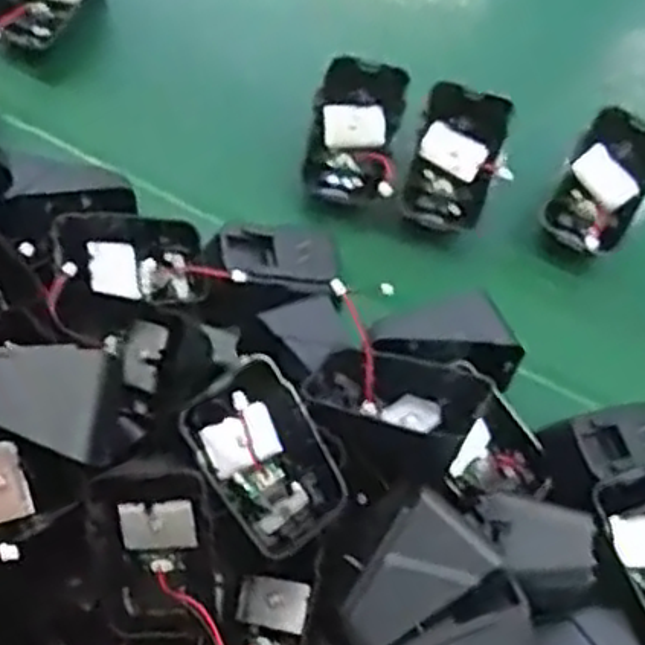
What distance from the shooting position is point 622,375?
0.488m

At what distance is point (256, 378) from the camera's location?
0.350m

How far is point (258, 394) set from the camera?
1.154 feet

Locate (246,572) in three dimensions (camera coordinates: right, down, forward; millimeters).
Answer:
(-31, 101, 368)

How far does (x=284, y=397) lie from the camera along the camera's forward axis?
0.354 meters

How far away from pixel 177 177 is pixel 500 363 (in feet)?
0.785

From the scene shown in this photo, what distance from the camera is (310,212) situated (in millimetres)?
494

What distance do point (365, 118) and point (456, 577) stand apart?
243mm

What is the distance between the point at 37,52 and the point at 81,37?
0.025m

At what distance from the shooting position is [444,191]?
0.492 m

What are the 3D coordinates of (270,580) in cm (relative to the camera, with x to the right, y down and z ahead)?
(-2.1, 10.3, 36.7)

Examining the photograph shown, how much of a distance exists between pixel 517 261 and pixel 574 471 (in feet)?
0.407

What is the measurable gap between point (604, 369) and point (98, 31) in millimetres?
318

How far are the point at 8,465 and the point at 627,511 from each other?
0.848 ft

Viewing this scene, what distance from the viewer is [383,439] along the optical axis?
1.233 ft

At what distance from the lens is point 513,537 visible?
1.226 ft

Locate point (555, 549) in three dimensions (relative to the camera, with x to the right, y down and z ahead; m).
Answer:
(0.090, 0.089, 0.369)

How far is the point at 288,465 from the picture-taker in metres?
0.362
